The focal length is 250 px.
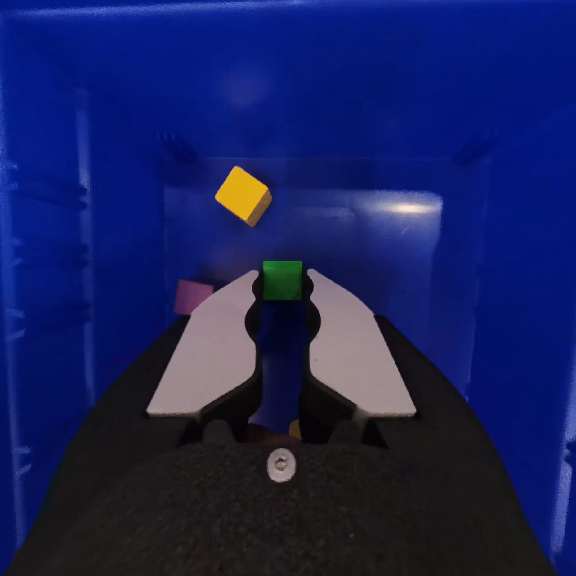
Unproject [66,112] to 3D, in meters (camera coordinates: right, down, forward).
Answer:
(-0.082, -0.064, 0.092)

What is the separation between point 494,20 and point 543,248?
0.086 meters

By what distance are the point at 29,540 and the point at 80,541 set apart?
0.039 feet

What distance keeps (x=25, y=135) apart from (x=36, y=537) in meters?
0.109

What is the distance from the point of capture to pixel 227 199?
0.127 m

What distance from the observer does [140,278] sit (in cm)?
13.1

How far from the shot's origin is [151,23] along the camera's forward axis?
7.5cm

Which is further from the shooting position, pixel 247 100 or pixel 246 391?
pixel 247 100

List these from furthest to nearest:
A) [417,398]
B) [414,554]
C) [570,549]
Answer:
1. [570,549]
2. [417,398]
3. [414,554]

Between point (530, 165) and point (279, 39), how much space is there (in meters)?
0.119

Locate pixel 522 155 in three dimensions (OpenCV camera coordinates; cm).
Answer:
(10.9, -6.1, 11.8)

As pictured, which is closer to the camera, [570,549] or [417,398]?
[417,398]

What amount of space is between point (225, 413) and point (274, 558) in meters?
0.033

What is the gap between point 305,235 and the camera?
147mm

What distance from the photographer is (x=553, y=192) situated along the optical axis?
0.105 meters

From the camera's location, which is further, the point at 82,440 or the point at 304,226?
the point at 304,226

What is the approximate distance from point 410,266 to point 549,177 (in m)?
0.064

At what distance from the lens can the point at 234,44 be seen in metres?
0.080

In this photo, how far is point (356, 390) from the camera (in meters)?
0.067

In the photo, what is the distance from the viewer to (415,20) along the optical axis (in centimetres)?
7.0

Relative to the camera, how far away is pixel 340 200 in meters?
0.144

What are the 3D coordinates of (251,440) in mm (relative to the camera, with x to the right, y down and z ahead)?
(-22, 91, 147)

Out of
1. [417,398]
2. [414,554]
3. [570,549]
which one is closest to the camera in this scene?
[414,554]
